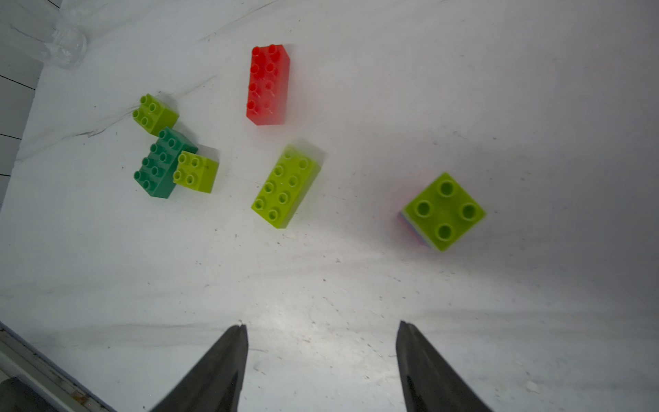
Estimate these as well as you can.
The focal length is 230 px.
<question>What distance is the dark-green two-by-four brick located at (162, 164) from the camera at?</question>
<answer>roughly 9.4 inches</answer>
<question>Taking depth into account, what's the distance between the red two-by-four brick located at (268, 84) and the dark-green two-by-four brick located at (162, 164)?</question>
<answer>roughly 5.3 inches</answer>
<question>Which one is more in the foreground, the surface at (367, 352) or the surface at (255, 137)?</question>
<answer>the surface at (367, 352)</answer>
